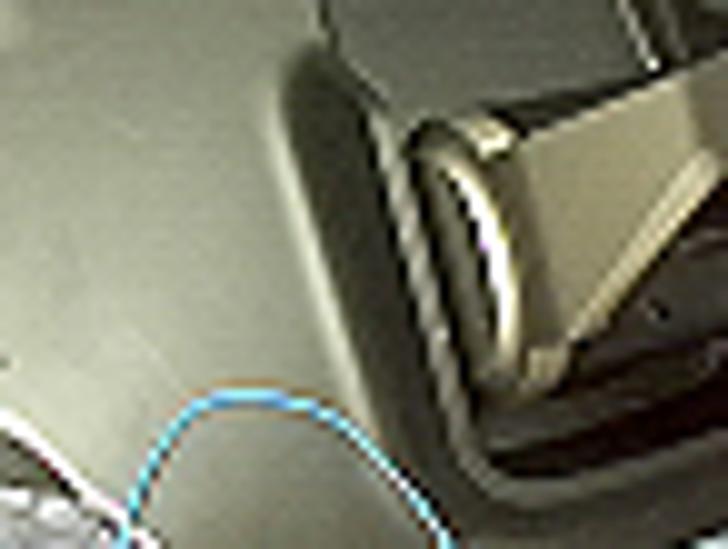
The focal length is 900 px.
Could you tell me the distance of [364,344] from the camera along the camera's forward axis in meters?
0.394

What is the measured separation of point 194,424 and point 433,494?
0.109m

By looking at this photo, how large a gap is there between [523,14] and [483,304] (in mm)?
214

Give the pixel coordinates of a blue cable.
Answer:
(244, 404)

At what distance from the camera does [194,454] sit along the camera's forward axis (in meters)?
0.370

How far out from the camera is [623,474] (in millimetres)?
393

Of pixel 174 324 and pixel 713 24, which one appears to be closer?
pixel 174 324

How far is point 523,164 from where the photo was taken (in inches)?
12.46

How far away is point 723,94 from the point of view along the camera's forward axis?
0.245 m

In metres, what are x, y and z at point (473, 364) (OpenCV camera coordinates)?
(0.045, 0.037, 0.366)

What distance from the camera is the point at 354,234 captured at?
0.394m

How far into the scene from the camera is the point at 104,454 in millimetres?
361

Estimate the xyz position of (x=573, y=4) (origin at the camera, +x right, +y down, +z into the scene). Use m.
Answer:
(0.115, -0.147, 0.505)

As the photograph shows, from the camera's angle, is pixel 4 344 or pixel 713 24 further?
pixel 713 24

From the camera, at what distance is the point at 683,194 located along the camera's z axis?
0.266m

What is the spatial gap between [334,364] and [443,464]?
66mm

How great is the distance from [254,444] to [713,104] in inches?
8.86

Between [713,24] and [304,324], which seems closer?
[304,324]
